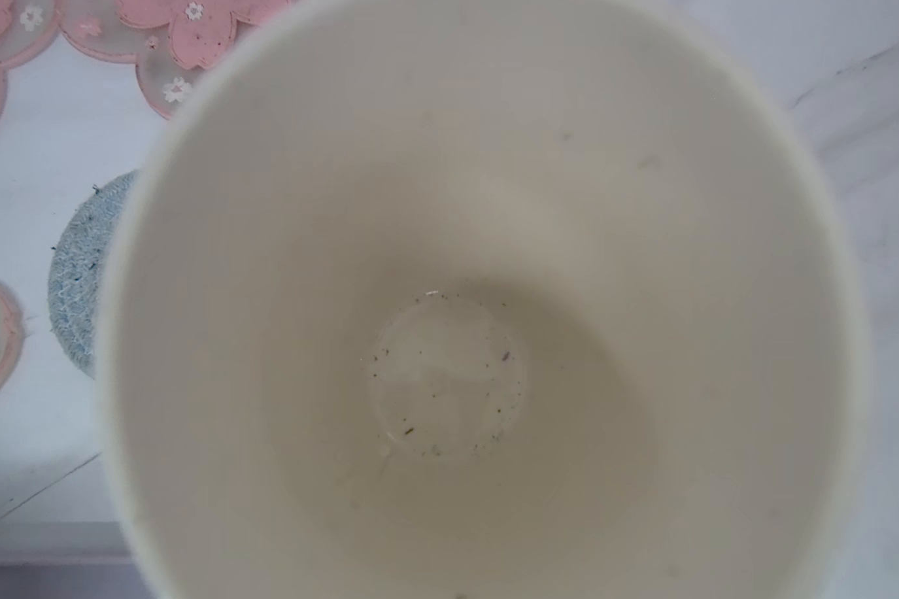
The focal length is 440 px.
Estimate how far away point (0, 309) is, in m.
0.214
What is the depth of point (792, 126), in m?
0.209
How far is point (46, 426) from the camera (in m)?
0.206
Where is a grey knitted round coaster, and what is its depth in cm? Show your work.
Position in the image: (77, 268)
Endpoints: (65, 352), (99, 188)
Apparent size = √((99 - 65)² + (352 - 188)²) = 167 px
Actual size ≈ 7.7 cm
Depth = focal length · actual size / apparent size = 440 · 7.7 / 167 = 20.3 cm
